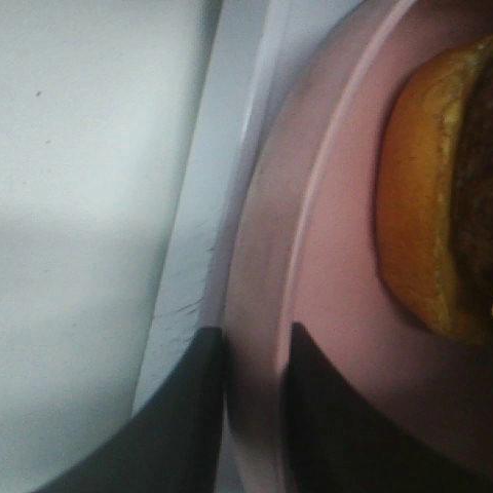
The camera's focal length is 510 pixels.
Euclidean distance to the burger at x=450, y=195 from fingertips	0.073m.
